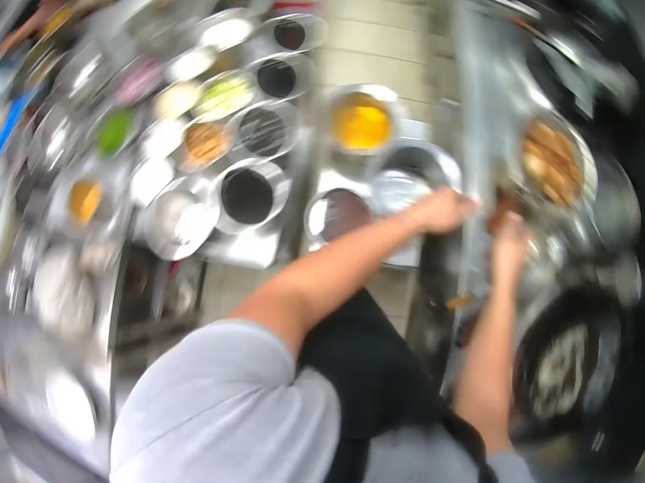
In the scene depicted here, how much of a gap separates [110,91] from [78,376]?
0.859 m

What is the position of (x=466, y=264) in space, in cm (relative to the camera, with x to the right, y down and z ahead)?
(38.2, 6.6, 78.5)

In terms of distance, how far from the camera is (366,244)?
0.464m

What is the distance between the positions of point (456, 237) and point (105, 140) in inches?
41.02

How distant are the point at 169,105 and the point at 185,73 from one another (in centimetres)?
10.3

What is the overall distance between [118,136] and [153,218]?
0.978 ft

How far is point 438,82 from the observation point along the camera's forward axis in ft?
4.825

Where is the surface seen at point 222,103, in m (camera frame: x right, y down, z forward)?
(-0.255, -0.354, 0.738)

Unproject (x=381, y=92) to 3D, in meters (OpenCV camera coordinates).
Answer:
(0.189, -0.454, 0.893)

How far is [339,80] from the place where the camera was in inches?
61.07

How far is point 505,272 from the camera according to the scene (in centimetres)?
50.2

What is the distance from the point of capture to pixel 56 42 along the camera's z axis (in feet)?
2.343

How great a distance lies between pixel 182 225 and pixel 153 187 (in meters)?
0.127

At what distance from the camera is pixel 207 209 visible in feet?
2.314

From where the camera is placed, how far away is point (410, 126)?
1047mm

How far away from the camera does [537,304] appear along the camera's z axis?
2.472ft

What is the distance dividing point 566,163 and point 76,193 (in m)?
1.310

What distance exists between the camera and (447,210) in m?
0.513
